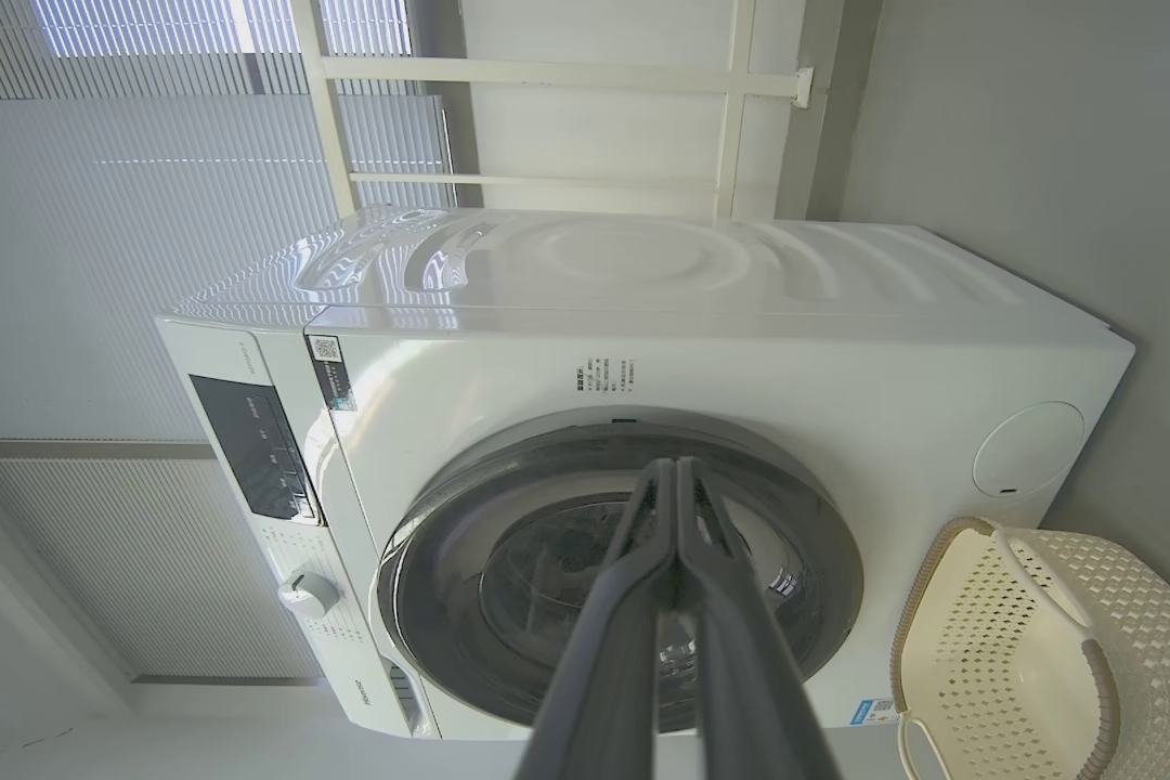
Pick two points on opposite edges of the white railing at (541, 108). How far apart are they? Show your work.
Physical size ~ 78.4 cm
Edge pixels: (314, 108), (743, 108)
Apparent size = 743 - 314 = 429 px
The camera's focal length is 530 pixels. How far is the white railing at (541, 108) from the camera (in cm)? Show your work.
Distance = focal length * physical size / apparent size = 530 * 78.4 / 429 = 96.9 cm
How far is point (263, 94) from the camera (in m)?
1.014
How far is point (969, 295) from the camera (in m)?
0.496
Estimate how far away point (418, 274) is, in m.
0.459
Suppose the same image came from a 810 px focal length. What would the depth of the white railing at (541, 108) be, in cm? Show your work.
Distance = focal length * physical size / apparent size = 810 * 78.4 / 429 = 148.0 cm
